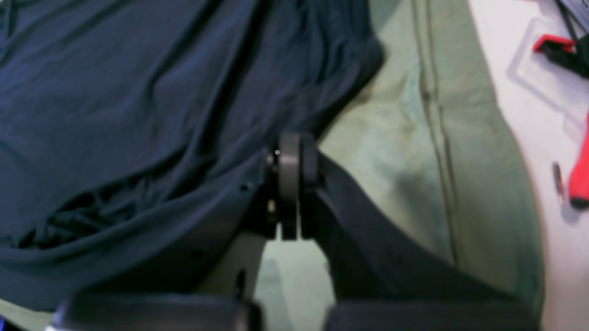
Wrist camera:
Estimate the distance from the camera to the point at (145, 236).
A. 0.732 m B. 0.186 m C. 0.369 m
B.
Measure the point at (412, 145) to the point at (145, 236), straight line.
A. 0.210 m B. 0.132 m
A.
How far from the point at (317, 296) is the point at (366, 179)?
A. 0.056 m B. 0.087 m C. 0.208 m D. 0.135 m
B.
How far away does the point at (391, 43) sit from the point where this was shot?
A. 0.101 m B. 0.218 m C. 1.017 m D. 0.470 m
B.
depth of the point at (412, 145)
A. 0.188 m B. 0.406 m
A.
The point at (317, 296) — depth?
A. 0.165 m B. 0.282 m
A.
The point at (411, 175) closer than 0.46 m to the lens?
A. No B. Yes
B.
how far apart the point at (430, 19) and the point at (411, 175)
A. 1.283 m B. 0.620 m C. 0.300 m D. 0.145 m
D.
